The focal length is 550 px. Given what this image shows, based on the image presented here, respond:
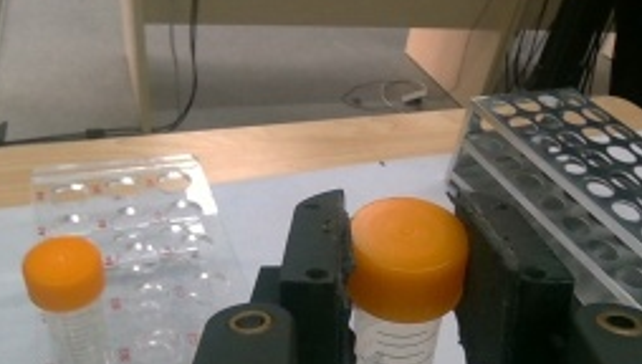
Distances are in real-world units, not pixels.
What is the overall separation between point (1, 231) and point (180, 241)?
0.507 feet

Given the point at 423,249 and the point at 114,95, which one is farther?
the point at 114,95

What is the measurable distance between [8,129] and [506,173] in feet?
5.152

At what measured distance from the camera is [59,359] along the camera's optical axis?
0.175 metres

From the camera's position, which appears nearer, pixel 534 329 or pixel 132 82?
pixel 534 329

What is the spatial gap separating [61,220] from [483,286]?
0.682ft

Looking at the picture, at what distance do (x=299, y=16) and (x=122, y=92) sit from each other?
0.662 metres

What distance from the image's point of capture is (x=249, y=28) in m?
2.361

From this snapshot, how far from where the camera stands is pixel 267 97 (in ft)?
6.240

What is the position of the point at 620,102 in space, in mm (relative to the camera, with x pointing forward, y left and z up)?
(656, -362, 96)

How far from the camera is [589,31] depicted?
4.716 feet

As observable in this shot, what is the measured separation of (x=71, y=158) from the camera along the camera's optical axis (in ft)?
1.399

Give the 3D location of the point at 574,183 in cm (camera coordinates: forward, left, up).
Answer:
(32.0, -15.1, -0.1)

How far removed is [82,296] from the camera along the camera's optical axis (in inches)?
6.10

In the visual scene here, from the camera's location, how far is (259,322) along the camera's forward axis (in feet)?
0.237

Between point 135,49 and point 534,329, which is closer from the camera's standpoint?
point 534,329

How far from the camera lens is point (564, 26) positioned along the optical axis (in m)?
1.439

